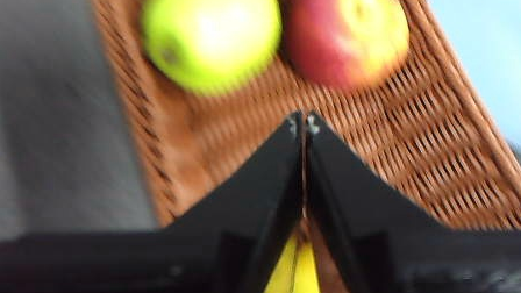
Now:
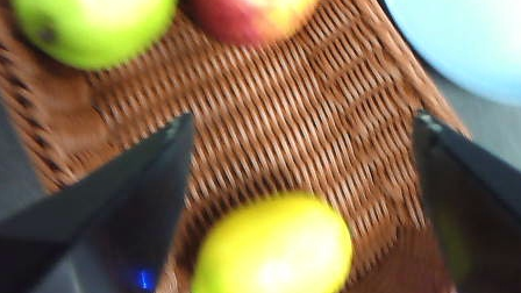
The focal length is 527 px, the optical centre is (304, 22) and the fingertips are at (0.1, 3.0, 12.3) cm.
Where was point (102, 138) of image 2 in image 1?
[199, 160]
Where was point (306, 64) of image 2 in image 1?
[382, 113]
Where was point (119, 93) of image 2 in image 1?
[213, 120]
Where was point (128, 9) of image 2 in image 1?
[241, 42]
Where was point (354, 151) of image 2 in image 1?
[421, 204]
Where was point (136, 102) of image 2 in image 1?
[228, 130]
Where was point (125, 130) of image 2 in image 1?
[216, 155]
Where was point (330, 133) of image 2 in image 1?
[400, 182]
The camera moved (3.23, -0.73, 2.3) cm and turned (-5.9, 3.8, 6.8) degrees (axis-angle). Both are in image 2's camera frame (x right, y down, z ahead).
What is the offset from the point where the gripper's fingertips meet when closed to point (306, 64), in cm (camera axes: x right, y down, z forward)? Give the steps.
In image 1: (382, 113)
Lens distortion: small
With the camera's turn undone = (382, 113) rotated by (5.9, -3.8, -6.8) degrees = (353, 50)
Disparity in x = 353 − 306 = 47 px
Pixels from centre = 353 − 304 = 49 px
Depth = (focal length × move right − pixels from centre × move ahead) / disparity = (527 × 3.23 − 49 × 2.3) / 47 = (1702.21 − 112.7) / 47 = 1589.51 / 47 = 33.8 cm
Right of the camera = (x − centre x) × depth / focal length = (306 − 304) × 33.8 / 527 = 0.1 cm
Down from the camera = (y − centre y) × depth / focal length = (64 − 22) × 33.8 / 527 = 2.7 cm
Offset = (right, down, depth) − fingertips = (0.1, 2.7, 33.8) − (0.1, 3.0, 12.3) = (0.0, -0.3, 21.5) cm
Would closing now pinch that exact spot? no
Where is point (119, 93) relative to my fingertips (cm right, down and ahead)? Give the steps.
In image 1: (213, 120)
Lens distortion: small
With the camera's turn undone = (213, 120) rotated by (5.9, -3.8, -6.8) degrees = (187, 78)
Disparity in x = 187 − 119 = 68 px
Pixels from centre = 187 − 304 = -117 px
Depth = (focal length × move right − pixels from centre × move ahead) / disparity = (527 × 3.23 − (-117) × 2.3) / 68 = (1702.21 − (-269.1)) / 68 = 1971.31 / 68 = 29.0 cm
Right of the camera = (x − centre x) × depth / focal length = (119 − 304) × 29.0 / 527 = -10.2 cm
Down from the camera = (y − centre y) × depth / focal length = (93 − 22) × 29.0 / 527 = 3.9 cm
Offset = (right, down, depth) − fingertips = (-10.2, 3.9, 29.0) − (0.1, 3.0, 12.3) = (-10.3, 0.9, 16.7) cm
Would closing now pinch that exact spot? no
